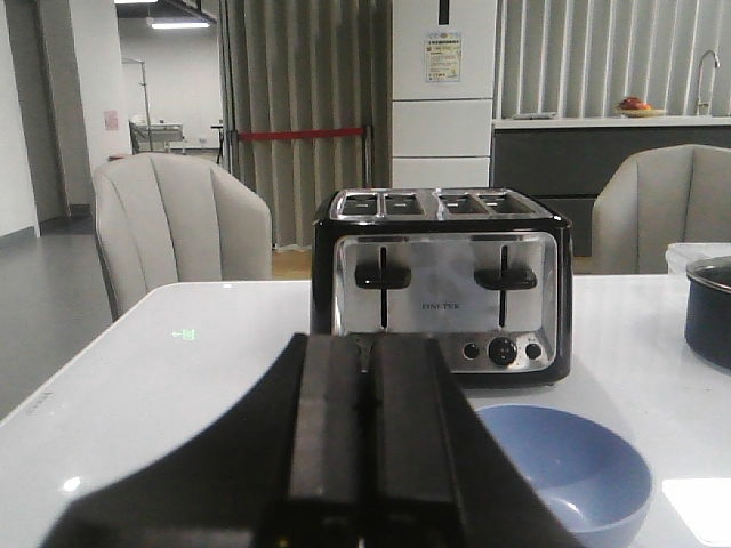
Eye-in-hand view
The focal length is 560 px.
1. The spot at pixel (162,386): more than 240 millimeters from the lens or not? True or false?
true
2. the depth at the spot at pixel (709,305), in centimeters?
60.8 centimeters
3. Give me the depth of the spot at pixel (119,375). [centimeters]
60.8 centimeters
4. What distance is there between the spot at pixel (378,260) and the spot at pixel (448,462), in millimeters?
452 millimeters
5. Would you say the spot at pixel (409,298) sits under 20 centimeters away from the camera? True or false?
false
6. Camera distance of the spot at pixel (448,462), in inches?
3.0 inches
